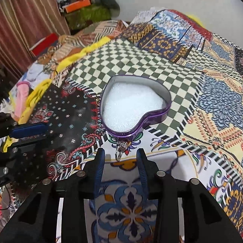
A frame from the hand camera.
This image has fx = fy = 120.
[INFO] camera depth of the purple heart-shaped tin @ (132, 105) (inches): 6.3
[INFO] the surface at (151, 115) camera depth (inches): 5.5
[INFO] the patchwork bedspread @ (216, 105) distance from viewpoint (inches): 6.0
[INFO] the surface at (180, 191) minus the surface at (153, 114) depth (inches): -3.0
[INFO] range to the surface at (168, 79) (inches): 7.4
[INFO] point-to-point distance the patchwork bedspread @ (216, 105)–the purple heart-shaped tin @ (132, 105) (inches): 6.1
